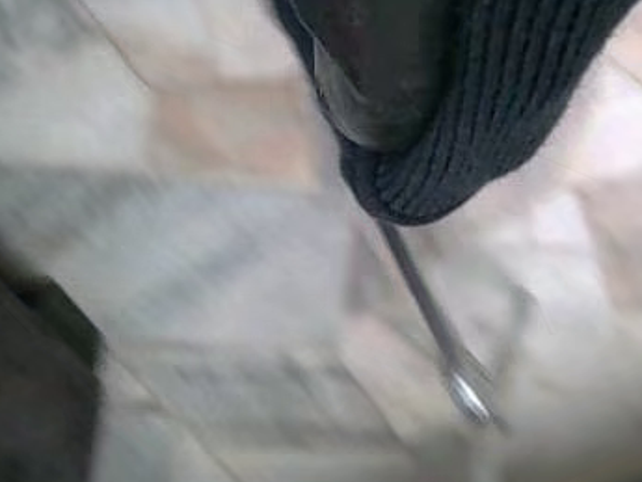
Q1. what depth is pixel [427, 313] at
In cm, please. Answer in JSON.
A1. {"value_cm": 70.2}

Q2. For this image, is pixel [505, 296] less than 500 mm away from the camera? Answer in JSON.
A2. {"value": false}

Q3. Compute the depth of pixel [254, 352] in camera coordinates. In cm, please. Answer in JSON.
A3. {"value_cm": 105.0}

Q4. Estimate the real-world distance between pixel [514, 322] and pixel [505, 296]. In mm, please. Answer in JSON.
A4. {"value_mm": 51}

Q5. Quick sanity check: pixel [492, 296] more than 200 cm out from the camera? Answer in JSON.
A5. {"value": false}

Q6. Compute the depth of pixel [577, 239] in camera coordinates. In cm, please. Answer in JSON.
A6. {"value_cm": 92.3}

